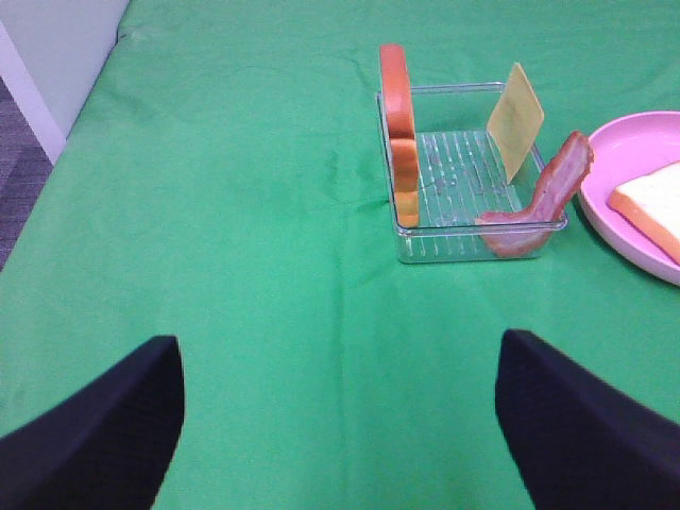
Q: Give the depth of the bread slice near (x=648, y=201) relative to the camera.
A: 44.5cm
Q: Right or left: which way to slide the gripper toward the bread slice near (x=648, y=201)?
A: right
